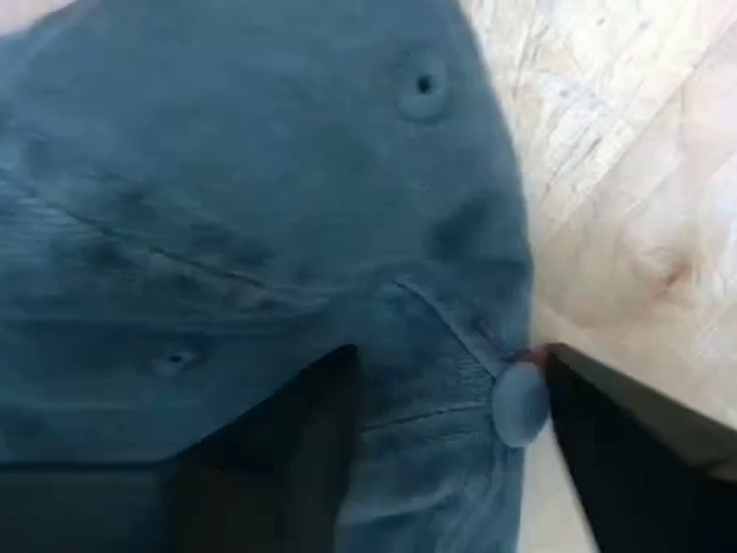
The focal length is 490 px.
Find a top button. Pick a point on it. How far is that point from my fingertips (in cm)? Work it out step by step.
Where the fingertips would meet: pixel (447, 364), depth: about 10.9 cm
Top button: pixel (522, 407), depth: about 10.9 cm
Ahead = object depth - fingertip depth = 10.9 - 10.9 = 0.0 cm
Right of the fingertips: about 1.7 cm
Down from the fingertips: about 1.0 cm
Straight-line distance = sqrt(ahead^2 + right^2 + down^2) = sqrt(0.0^2 + 1.7^2 + 1.0^2) = 2.0 cm
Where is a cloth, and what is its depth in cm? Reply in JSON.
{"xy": [215, 200], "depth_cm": 10.2}
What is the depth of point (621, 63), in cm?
9.4
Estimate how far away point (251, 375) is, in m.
0.11
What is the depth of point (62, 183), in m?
0.10
